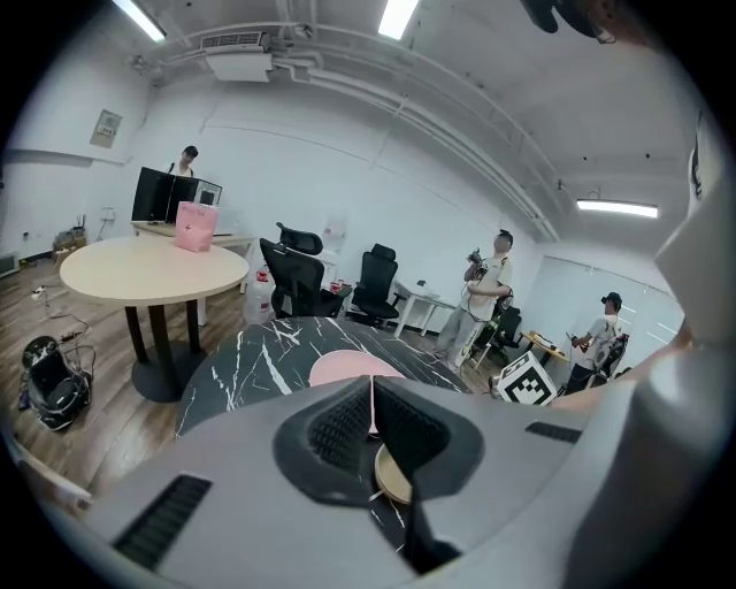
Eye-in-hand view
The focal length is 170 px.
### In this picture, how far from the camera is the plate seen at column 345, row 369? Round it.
0.4m.

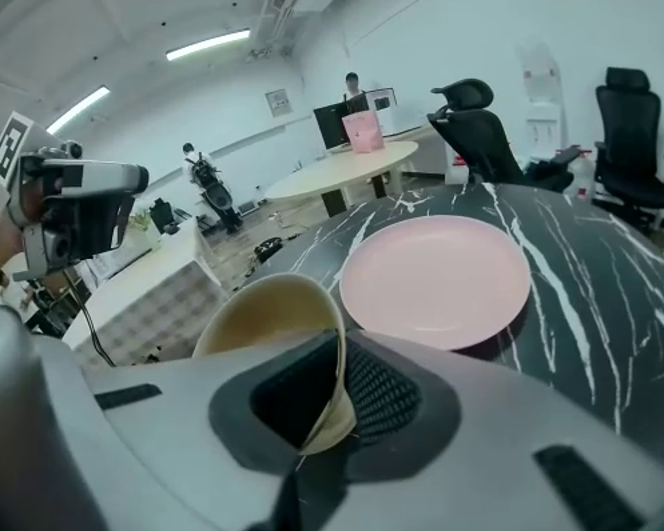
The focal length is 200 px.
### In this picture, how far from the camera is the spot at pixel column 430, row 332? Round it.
0.2m.

